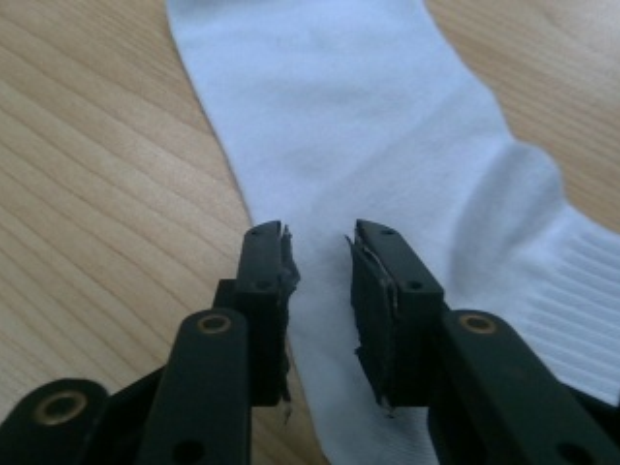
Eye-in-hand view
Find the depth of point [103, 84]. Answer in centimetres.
14.4 cm from the camera.
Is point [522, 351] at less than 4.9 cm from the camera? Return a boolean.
false
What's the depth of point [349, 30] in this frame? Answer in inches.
The depth is 5.8 in.
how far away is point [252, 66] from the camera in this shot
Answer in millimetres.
Point [252, 66] sits about 144 mm away.
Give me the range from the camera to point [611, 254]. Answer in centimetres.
That's 11.9 cm.
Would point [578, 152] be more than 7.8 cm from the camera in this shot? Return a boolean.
true
